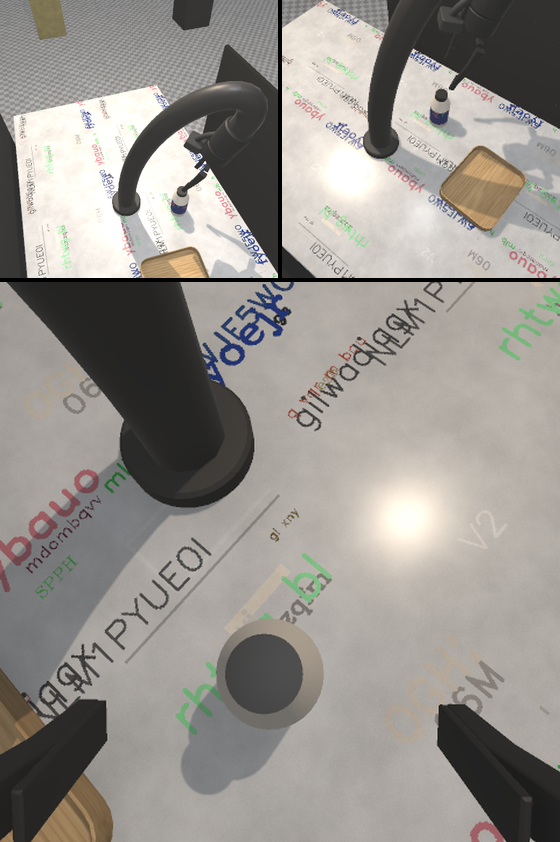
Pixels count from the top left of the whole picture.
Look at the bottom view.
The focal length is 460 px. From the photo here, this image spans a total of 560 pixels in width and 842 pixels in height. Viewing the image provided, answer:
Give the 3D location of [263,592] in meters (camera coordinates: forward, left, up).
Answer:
(0.298, 0.011, -0.019)

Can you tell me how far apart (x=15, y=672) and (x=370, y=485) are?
0.862 ft

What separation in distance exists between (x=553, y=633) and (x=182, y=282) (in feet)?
1.194

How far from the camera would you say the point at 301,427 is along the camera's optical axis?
1.060 ft

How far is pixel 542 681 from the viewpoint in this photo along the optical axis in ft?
0.913

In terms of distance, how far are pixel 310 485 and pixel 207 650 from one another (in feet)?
0.422

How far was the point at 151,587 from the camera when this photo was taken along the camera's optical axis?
301 millimetres

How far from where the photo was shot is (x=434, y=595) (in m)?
0.292

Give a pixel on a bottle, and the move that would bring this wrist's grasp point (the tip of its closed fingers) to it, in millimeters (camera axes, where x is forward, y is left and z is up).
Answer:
[270,674], offset (61, 2, -3)

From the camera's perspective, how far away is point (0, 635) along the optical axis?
0.977 ft

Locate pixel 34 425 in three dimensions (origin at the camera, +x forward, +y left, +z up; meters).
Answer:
(0.333, 0.180, 0.100)

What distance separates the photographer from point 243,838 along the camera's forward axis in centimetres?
26.5

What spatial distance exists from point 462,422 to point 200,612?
0.724 ft

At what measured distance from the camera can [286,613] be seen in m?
0.294

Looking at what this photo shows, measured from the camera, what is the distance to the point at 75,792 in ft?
0.835
